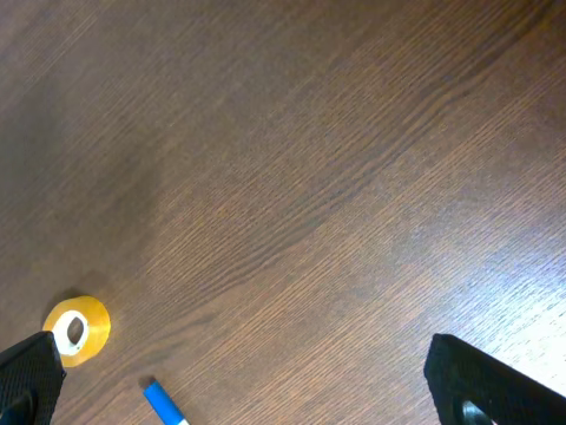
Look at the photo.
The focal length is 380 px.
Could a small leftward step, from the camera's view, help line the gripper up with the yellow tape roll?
yes
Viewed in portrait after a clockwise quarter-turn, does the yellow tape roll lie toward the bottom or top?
top
